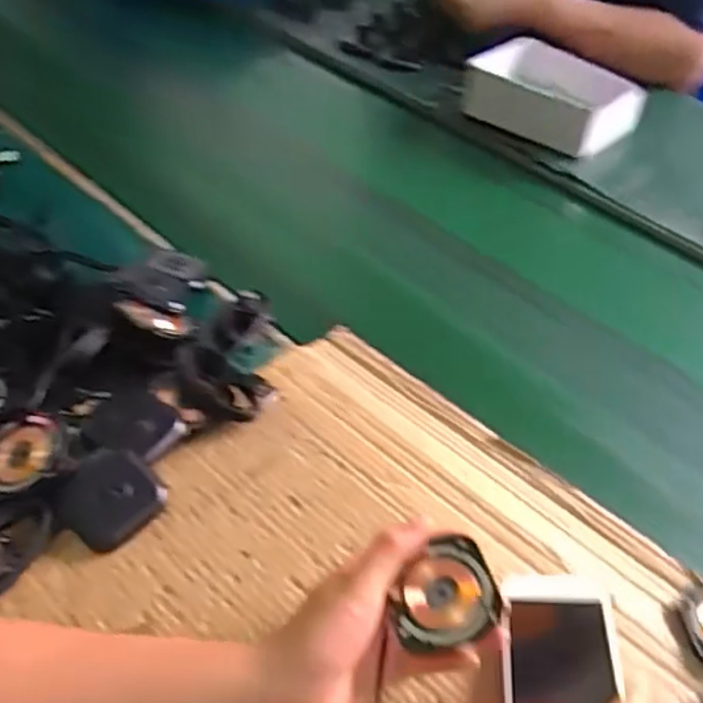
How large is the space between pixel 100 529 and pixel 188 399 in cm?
11.4

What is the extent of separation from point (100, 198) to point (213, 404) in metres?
0.346

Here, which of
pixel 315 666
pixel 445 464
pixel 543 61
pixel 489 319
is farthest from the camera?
pixel 543 61

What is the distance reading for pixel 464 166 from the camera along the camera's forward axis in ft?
3.120

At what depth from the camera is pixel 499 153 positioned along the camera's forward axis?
3.063ft

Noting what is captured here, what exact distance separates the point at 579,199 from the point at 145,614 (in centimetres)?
63.2

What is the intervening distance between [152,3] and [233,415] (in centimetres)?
89.4

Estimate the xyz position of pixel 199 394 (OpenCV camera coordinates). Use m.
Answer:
(-0.111, 0.032, 0.572)

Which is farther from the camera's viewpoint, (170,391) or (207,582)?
(170,391)

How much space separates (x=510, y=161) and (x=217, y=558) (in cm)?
62.4

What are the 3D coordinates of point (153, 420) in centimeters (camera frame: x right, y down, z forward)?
(-13.7, 4.9, 54.3)

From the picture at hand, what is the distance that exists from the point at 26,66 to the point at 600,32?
77.4cm

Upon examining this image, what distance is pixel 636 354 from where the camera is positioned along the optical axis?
0.654m

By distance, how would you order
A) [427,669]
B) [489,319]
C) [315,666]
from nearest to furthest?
[315,666] → [427,669] → [489,319]

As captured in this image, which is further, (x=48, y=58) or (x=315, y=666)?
(x=48, y=58)

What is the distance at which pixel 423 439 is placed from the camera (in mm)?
575

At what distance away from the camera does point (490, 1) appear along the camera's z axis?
106.9 centimetres

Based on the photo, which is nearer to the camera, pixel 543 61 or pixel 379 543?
pixel 379 543

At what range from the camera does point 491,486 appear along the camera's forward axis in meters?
0.547

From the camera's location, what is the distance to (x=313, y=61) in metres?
1.116

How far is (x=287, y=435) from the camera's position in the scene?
0.563 meters

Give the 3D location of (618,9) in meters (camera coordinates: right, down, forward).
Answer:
(0.361, -0.460, 1.039)

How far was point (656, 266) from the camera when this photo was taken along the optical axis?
734mm
